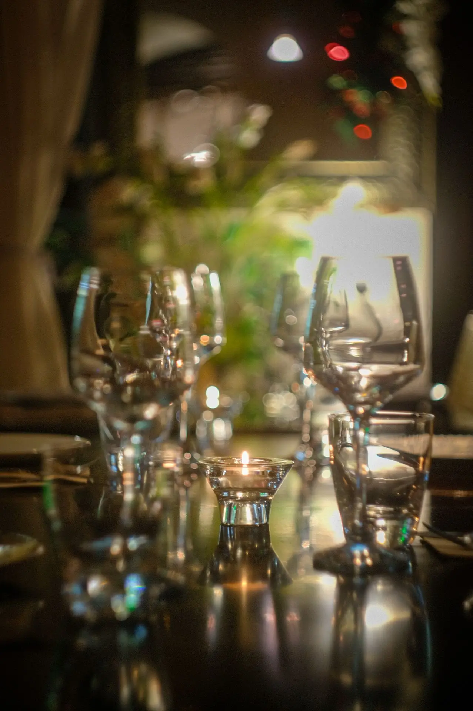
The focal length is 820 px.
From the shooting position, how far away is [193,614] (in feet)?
1.62

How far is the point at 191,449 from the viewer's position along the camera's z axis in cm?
117

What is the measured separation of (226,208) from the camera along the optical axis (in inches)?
148

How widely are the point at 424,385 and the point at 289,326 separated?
9.59 feet

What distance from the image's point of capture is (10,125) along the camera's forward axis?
11.5 feet

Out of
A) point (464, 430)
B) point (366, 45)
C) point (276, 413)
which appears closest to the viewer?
point (464, 430)

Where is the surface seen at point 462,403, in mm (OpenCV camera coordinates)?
(696, 147, 2539)

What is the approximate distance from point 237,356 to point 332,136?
1.34 m

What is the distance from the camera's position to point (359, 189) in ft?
13.3

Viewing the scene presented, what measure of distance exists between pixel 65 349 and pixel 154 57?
62.4 inches

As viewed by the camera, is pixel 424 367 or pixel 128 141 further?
pixel 128 141

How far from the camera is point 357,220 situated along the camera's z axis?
13.6 ft

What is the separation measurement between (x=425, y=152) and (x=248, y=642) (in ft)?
12.6

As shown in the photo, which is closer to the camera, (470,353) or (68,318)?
(470,353)

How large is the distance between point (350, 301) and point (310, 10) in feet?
12.2

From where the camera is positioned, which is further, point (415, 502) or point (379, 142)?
point (379, 142)

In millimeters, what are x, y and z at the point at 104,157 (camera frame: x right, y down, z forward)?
(-588, -882, 3670)

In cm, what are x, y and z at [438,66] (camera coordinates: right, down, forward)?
(94, -134, 382)

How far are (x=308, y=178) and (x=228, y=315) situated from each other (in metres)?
0.95

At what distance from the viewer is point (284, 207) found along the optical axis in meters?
3.76

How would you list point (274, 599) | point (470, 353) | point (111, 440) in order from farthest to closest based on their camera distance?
point (470, 353) > point (111, 440) > point (274, 599)

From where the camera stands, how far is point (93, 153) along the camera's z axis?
3559 millimetres

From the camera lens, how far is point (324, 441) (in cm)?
122
